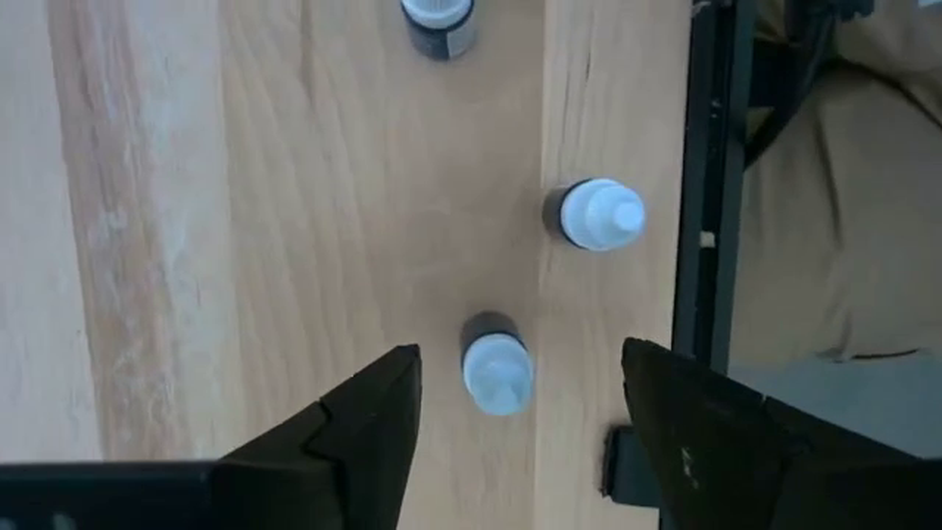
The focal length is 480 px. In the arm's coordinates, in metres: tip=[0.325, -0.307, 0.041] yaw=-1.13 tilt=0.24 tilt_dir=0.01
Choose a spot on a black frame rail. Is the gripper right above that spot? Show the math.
Black frame rail: at (713, 221)
Spot straight below the gripper: (509, 338)
Offset right in the image ≈ 0.072 m
Offset up in the image ≈ 0.029 m
Image right, in the arm's axes = (cos(yaw), sin(yaw)) = (cos(-1.13), sin(-1.13)) = (0.427, -0.904)
Image up, in the arm's axes = (-sin(yaw), cos(yaw)) = (0.904, 0.427)
Move = offset right × image right + offset up × image up = 0.072 × (0.427, -0.904) + 0.029 × (0.904, 0.427) = (0.057, -0.053) m
Goal = tip + move = (0.325, -0.307) + (0.057, -0.053) = (0.382, -0.360) m
Distance to move = √(0.057² + (-0.053)²) = 0.078 m
Lined up (within 0.02 m)? 0.078 ≥ 0.02, so no
